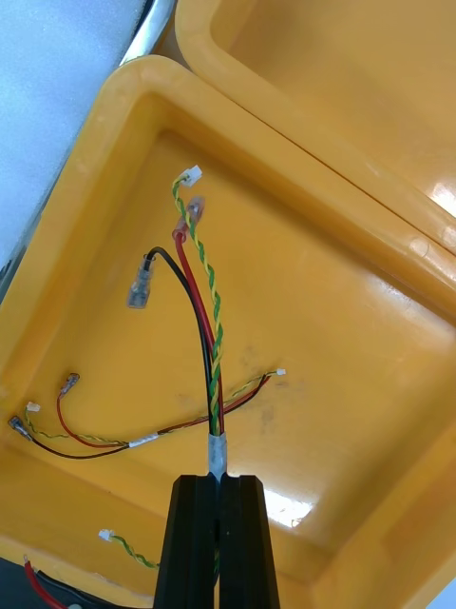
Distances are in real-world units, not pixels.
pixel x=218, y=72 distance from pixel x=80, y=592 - 34.4 cm
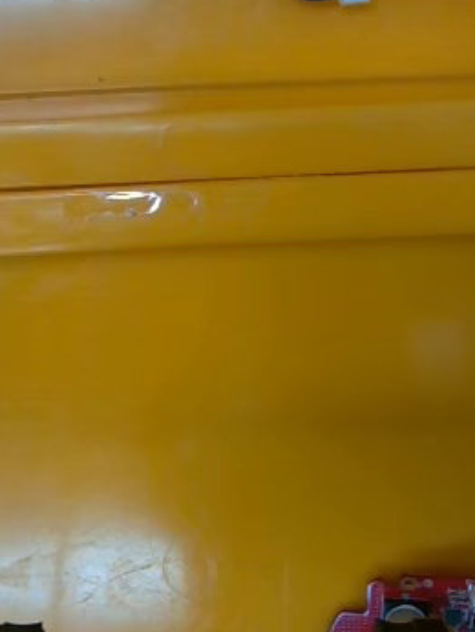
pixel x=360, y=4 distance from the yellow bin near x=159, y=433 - 15.5 cm
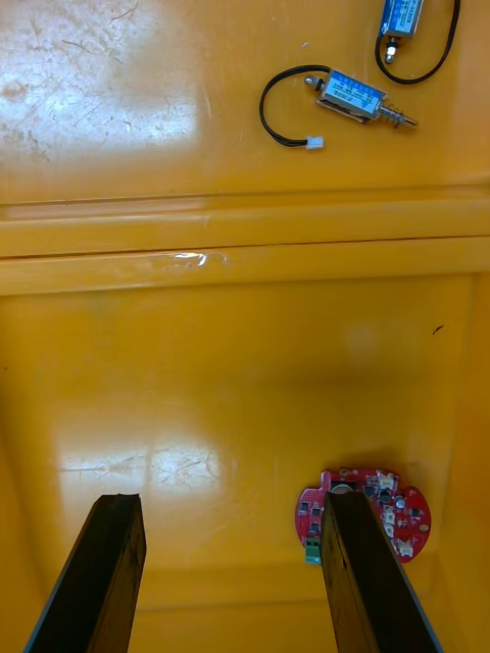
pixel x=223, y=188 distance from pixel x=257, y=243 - 7.0 cm
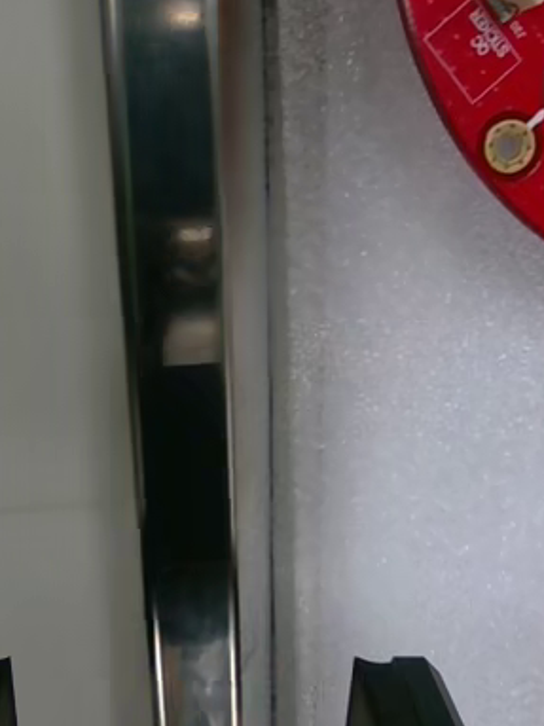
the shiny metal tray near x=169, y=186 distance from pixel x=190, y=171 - 0.3 cm
